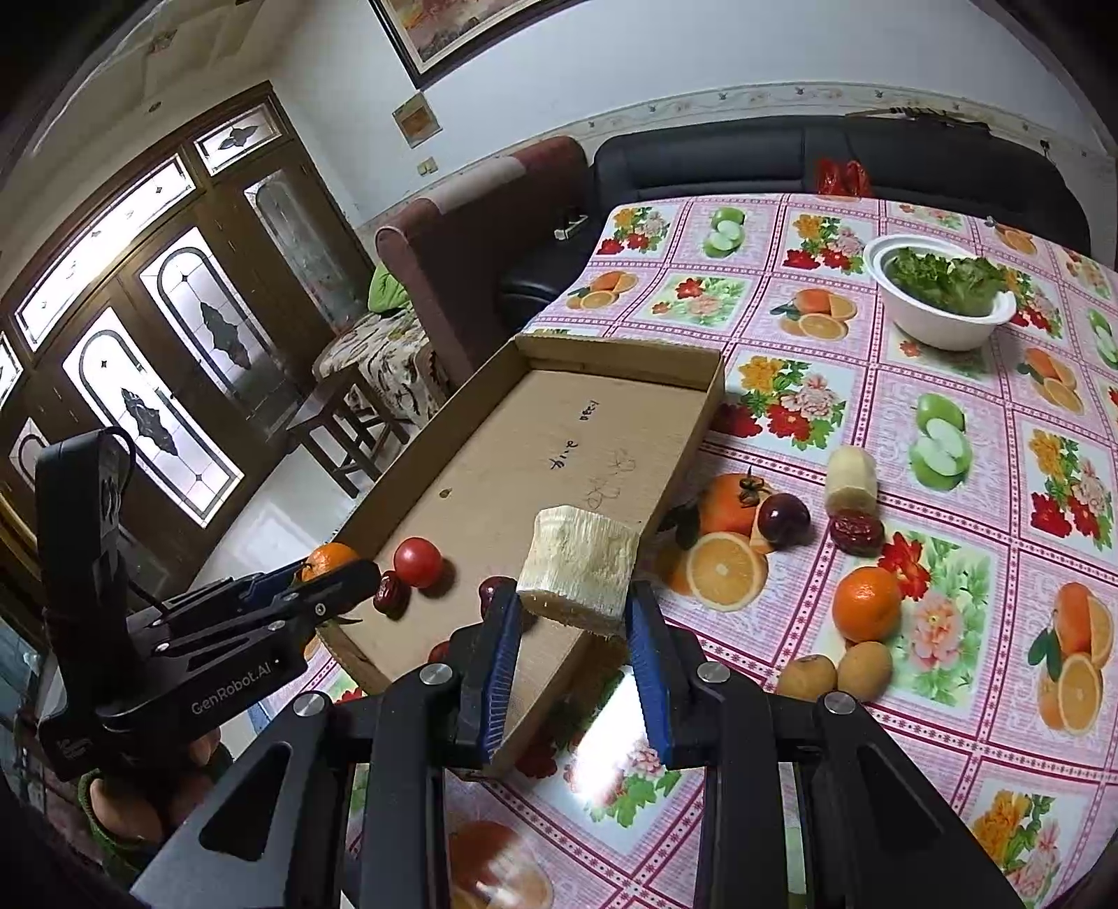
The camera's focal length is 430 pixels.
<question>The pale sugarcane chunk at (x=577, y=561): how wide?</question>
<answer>29 mm.</answer>
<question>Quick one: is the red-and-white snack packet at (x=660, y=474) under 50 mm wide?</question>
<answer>Red-and-white snack packet not visible.</answer>
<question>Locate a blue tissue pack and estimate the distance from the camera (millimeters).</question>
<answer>Not found.</answer>
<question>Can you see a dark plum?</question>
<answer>Yes.</answer>
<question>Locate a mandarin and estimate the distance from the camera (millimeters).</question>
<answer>(x=866, y=605), 151 mm</answer>
